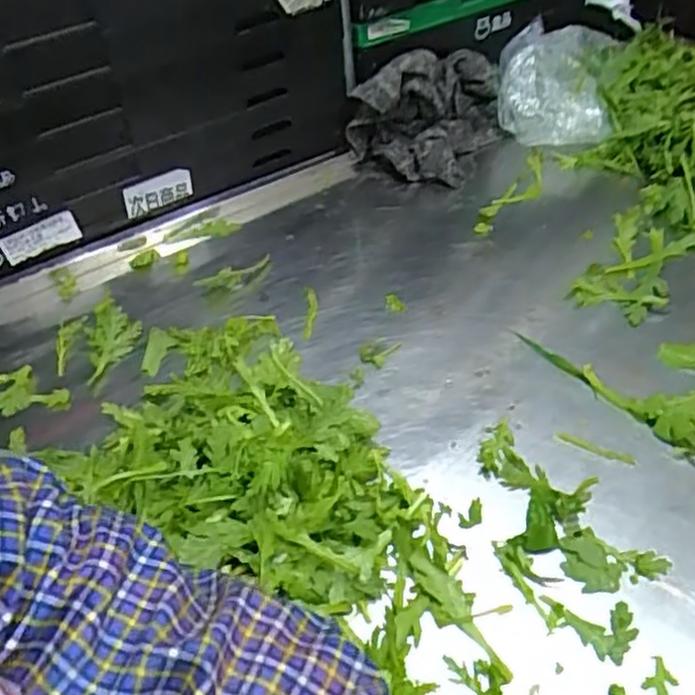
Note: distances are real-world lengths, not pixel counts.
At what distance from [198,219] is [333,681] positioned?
584 millimetres

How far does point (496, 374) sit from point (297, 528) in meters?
0.24

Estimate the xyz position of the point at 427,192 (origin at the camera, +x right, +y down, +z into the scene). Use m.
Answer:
(0.093, -0.182, 0.818)

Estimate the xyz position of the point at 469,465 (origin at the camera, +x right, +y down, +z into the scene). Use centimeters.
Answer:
(9.5, 9.2, 54.6)

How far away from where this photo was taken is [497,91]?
0.86 meters

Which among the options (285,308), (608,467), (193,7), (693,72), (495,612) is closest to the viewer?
(495,612)

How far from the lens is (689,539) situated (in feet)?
1.60

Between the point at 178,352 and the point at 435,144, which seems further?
the point at 435,144

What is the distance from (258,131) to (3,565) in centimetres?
63.8

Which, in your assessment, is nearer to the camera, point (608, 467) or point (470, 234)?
point (608, 467)

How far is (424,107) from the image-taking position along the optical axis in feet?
2.77

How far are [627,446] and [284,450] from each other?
26.8cm

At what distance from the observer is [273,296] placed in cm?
70.2

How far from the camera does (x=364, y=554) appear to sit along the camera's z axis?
475mm

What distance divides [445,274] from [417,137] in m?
0.21

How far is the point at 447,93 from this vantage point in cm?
85.6

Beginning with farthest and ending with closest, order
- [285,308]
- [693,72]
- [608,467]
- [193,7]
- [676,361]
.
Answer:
[693,72] → [193,7] → [285,308] → [676,361] → [608,467]

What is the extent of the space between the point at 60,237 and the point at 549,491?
538mm

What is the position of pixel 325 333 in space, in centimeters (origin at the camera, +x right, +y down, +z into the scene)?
(-2.1, -1.4, 66.6)

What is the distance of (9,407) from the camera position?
2.012 feet

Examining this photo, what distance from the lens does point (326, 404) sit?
1.764 ft

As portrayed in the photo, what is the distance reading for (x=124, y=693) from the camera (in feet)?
0.91

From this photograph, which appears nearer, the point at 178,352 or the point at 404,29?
the point at 178,352
